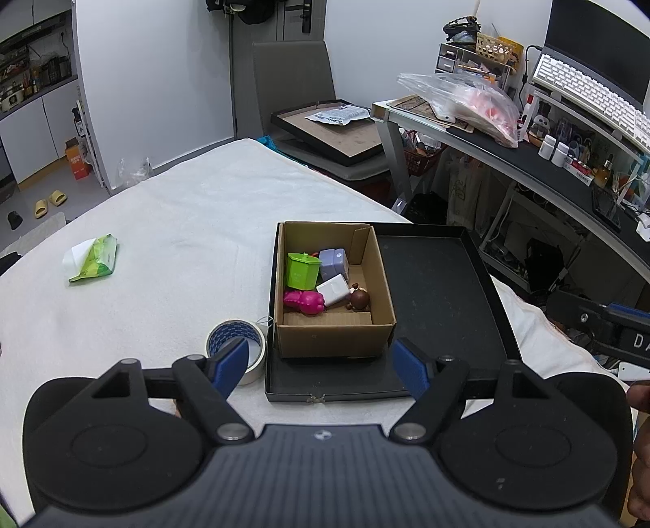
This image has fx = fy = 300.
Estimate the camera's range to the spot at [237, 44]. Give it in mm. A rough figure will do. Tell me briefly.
Its depth is about 1288mm.

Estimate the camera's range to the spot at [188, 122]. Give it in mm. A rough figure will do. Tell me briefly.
Its depth is about 1446mm.

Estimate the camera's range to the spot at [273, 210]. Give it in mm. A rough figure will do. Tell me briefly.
Its depth is about 632mm.

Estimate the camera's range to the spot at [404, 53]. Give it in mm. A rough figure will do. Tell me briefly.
Its depth is about 818mm.

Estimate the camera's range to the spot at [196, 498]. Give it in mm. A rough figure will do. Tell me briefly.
Its depth is about 38mm.

